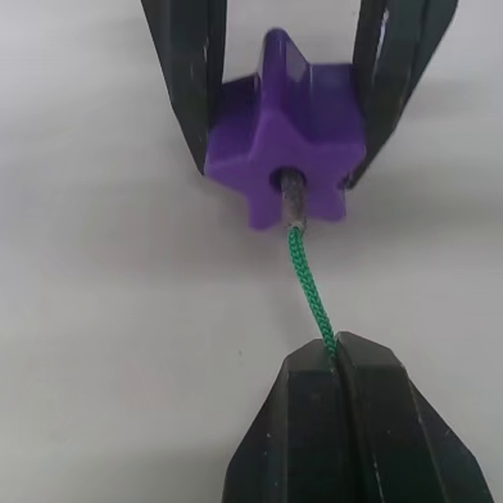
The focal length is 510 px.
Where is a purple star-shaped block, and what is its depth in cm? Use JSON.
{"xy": [291, 116], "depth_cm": 9.5}
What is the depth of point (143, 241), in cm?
12.5
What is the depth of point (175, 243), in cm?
12.4
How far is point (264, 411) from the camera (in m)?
0.075
